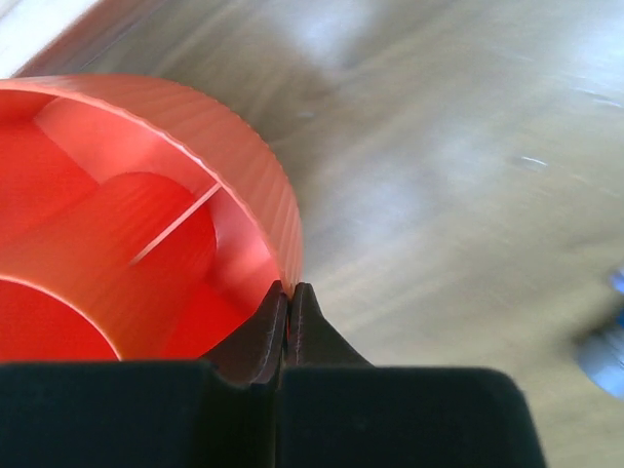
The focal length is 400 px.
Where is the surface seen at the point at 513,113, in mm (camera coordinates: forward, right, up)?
(186, 94, 56)

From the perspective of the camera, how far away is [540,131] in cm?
18.8

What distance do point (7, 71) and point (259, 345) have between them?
0.532 feet

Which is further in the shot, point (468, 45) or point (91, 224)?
point (468, 45)

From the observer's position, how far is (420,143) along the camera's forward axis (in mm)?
200

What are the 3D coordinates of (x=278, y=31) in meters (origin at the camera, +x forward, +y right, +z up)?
(0.185, -0.015, 0.093)

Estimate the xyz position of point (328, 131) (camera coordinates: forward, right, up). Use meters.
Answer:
(0.205, 0.009, 0.052)

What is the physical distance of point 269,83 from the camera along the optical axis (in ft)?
0.649

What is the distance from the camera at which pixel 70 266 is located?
4.39 inches

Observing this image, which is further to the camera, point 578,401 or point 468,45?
point 578,401

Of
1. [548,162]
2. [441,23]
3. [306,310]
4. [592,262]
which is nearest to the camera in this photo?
[306,310]

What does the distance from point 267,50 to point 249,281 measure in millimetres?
109

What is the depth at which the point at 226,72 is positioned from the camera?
198 mm

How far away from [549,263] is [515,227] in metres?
0.031

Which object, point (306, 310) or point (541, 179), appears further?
point (541, 179)

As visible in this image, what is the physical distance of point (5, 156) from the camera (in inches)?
5.70

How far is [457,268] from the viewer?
0.759ft

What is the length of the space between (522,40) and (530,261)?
11.4cm

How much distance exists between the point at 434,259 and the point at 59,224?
0.184 metres

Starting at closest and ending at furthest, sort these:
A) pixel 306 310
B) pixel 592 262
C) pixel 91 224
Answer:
1. pixel 306 310
2. pixel 91 224
3. pixel 592 262

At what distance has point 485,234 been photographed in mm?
218

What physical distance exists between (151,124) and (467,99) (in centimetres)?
14.4

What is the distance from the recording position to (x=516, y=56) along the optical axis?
0.175 m
